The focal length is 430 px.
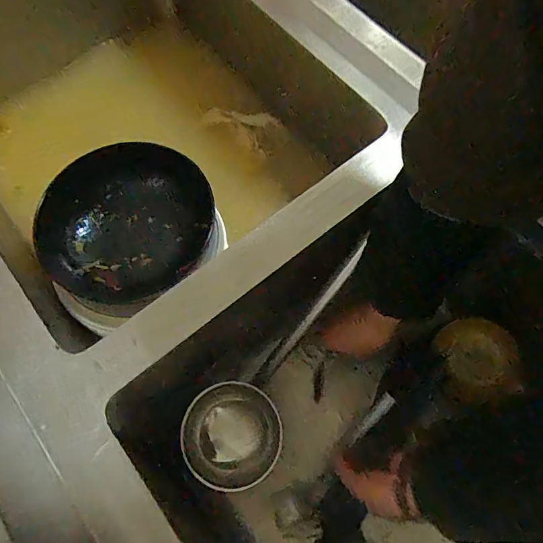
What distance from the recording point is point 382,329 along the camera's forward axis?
504 mm

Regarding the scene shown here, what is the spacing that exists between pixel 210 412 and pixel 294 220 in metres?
0.25

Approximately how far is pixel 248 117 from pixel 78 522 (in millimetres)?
588

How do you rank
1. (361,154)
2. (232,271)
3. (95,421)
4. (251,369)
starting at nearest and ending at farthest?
(95,421) → (232,271) → (361,154) → (251,369)

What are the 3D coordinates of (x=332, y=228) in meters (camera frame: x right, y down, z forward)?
(0.064, -0.044, 0.446)

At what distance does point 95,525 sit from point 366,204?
1.237 ft

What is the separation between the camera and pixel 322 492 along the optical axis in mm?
507

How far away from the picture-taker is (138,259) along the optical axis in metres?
0.57

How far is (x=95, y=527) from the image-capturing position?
1.118 feet

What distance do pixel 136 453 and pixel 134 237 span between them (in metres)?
0.27

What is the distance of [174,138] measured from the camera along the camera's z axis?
94.4cm

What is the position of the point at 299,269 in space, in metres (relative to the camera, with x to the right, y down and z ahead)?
(0.032, -0.002, 0.487)

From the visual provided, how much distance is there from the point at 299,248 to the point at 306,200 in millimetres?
57

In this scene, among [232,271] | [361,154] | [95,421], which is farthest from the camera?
[361,154]

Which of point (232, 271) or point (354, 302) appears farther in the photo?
point (354, 302)

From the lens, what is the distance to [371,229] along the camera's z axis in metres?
0.46

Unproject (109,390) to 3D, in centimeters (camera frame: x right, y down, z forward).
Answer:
(-14.3, 10.5, 38.0)

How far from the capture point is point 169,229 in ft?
1.87

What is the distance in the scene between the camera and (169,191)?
0.56m

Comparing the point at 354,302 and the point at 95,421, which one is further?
the point at 354,302

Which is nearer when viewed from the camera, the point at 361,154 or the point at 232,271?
the point at 232,271

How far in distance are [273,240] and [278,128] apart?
0.38 m

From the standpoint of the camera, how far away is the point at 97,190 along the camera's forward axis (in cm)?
55.2
